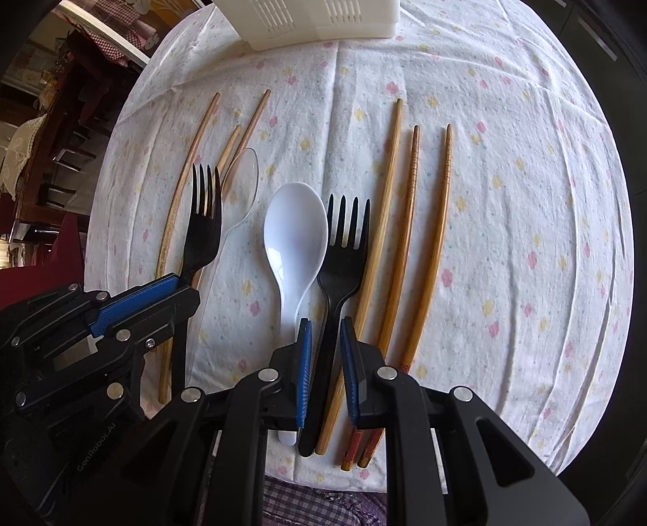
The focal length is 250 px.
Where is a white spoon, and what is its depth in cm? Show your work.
Pixel: (295, 231)
Opposite edges: (270, 265), (322, 260)
Apparent span = √((322 − 270)² + (265 − 260)²) = 52 px
True span ≈ 3.4 cm
Depth = focal length × true span ÷ apparent span = 250 × 3.4 ÷ 52 = 16.3 cm
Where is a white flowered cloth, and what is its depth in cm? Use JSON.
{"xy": [529, 318], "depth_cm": 12.7}
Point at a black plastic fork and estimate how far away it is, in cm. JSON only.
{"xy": [342, 269], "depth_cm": 15.1}
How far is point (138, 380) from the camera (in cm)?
7.2
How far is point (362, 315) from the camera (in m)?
0.15
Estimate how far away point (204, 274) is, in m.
0.18
